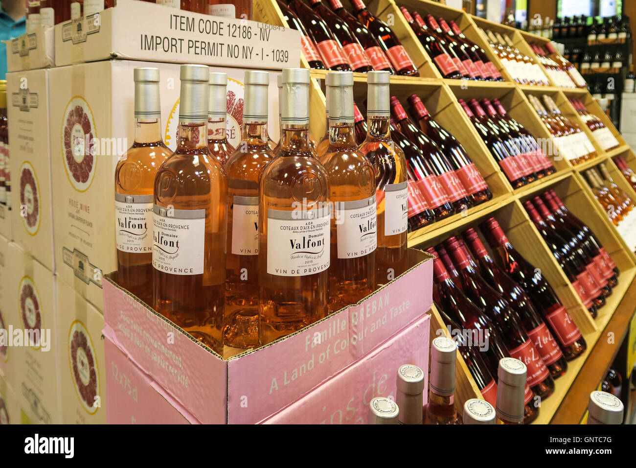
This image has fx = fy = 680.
The pink display box at pixel x=266, y=363 or the circular emblem on box at pixel x=78, y=143: which one is nearer the camera?
Options: the circular emblem on box | the pink display box
the pink display box
Decide: the wine bottle at pixel x=191, y=222 or the circular emblem on box at pixel x=78, y=143, larger in actual size.
Options: the wine bottle | the circular emblem on box
the wine bottle
The dark glass wine bottle at pixel x=451, y=152, length end to end?
Options: 79 millimeters | 149 millimeters | 282 millimeters
282 millimeters
I want the one farther from the camera, the wine bottle at pixel x=191, y=222 or the pink bottle label at pixel x=531, y=362.
Options: the pink bottle label | the wine bottle
the pink bottle label
